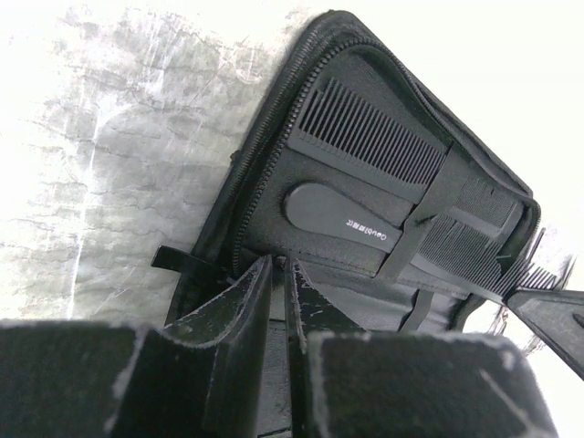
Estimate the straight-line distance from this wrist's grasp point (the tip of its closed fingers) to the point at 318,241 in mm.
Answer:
22

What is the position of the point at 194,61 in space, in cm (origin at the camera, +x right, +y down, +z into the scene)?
(-2.9, -4.9, 10.8)

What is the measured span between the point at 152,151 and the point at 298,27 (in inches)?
2.52

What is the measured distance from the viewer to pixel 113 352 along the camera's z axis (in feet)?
0.120

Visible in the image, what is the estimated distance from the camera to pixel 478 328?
314 millimetres

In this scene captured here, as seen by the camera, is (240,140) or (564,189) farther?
(564,189)

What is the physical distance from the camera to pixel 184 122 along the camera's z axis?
0.377 ft

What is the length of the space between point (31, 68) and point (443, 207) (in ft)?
0.591

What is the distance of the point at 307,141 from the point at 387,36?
0.053m

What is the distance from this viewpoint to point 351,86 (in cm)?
13.4

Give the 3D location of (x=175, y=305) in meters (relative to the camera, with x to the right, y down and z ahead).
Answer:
(-0.045, 0.033, 0.141)

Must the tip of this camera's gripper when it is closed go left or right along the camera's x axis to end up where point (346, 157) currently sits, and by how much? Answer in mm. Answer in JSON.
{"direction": "right", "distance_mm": 29}

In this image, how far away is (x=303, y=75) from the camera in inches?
4.87

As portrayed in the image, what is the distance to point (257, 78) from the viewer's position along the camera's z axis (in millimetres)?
121

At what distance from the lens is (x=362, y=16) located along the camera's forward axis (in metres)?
0.130

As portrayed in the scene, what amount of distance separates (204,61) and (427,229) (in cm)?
14.0

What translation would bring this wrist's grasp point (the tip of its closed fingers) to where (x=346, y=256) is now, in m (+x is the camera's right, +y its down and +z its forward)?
(0.032, -0.001, 0.021)

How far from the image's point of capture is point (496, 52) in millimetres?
174

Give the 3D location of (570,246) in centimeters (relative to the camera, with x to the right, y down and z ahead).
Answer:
(27.4, 2.5, 34.6)

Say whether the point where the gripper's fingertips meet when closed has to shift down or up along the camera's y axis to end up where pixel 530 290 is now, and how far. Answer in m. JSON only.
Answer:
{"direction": "down", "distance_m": 0.027}

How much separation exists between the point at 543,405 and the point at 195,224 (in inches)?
4.64

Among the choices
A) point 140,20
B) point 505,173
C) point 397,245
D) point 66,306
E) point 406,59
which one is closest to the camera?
point 140,20

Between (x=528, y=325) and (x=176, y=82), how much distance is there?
24.6cm

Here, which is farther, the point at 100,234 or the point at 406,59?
the point at 406,59

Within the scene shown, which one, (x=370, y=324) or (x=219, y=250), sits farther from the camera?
(x=370, y=324)

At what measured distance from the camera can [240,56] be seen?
4.51 inches

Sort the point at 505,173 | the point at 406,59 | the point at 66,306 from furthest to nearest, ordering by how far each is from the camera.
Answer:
the point at 505,173 > the point at 406,59 > the point at 66,306
